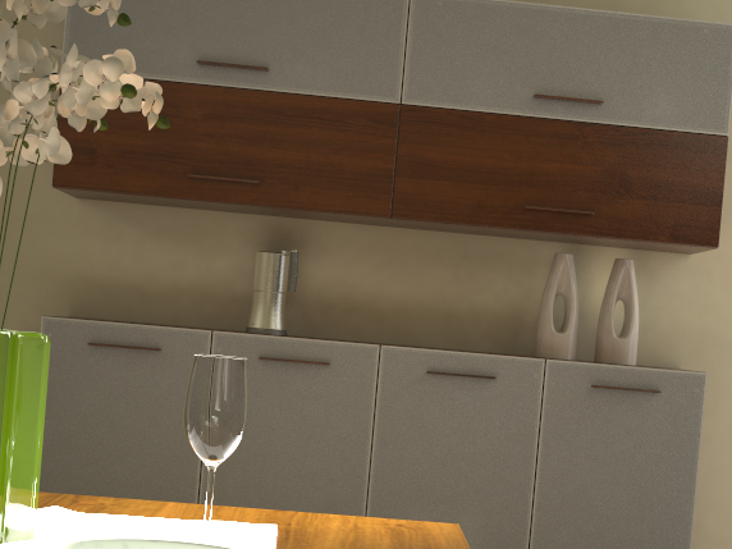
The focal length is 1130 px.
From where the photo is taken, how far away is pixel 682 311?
428 cm

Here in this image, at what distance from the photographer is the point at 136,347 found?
3.90 meters

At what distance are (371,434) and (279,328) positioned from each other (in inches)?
20.0

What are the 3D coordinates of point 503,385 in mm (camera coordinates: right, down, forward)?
(480, 388, 3925)

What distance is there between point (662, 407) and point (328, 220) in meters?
1.40

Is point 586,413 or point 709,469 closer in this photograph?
point 586,413

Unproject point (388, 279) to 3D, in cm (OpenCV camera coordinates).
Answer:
(9, 2, 428)

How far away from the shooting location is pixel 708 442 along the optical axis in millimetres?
4256

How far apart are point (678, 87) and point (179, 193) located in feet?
5.81

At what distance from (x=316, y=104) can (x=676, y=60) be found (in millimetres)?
1263

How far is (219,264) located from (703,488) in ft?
6.65

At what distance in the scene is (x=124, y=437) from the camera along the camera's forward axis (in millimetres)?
3914

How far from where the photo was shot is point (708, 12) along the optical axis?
14.2ft

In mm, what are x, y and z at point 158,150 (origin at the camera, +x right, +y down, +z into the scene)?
(-707, -420, 3959)

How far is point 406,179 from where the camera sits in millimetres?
3957

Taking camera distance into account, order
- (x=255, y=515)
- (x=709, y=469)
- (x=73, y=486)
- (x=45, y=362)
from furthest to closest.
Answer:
(x=709, y=469)
(x=73, y=486)
(x=255, y=515)
(x=45, y=362)

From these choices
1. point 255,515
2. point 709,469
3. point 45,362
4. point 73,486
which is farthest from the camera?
point 709,469

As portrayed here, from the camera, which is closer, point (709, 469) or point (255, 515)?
point (255, 515)

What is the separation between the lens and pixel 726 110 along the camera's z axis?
3971 mm

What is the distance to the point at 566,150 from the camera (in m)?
3.96

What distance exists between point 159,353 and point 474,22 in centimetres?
158

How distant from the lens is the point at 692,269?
4.29m

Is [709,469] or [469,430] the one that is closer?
[469,430]
